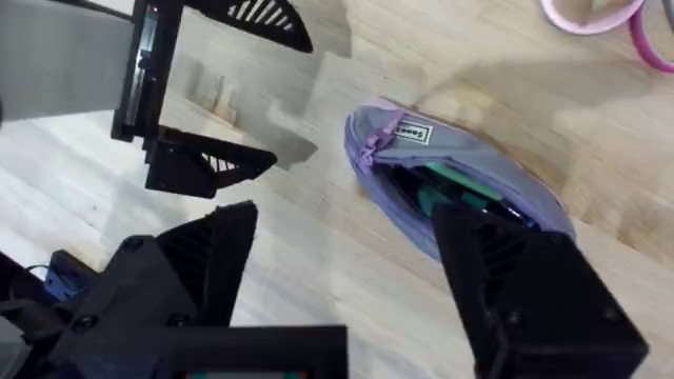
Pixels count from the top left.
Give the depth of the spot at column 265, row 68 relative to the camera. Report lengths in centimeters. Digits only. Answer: 42.1
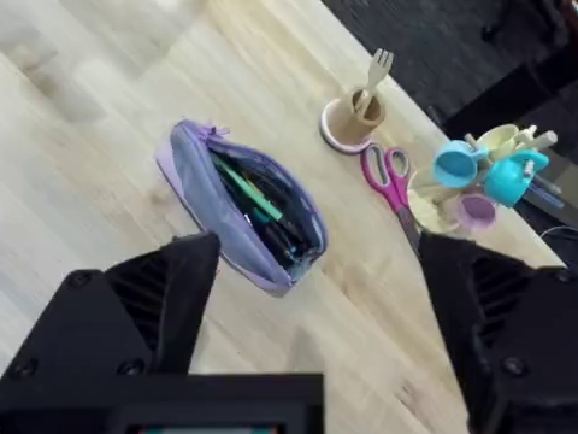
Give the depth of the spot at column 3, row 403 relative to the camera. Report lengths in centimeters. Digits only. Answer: 10.4
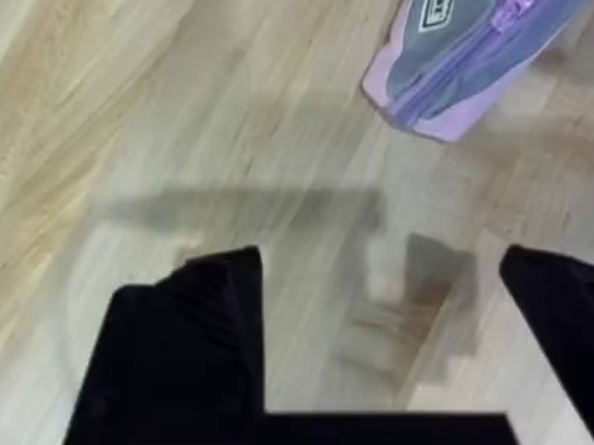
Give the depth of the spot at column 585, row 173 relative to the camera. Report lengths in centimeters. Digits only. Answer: 34.7
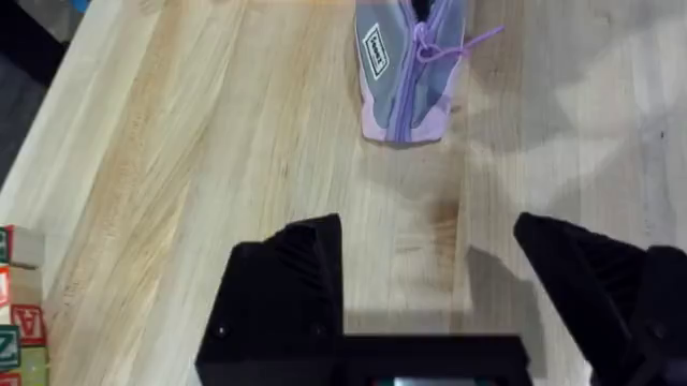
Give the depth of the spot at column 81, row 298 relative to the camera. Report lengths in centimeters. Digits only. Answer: 31.6
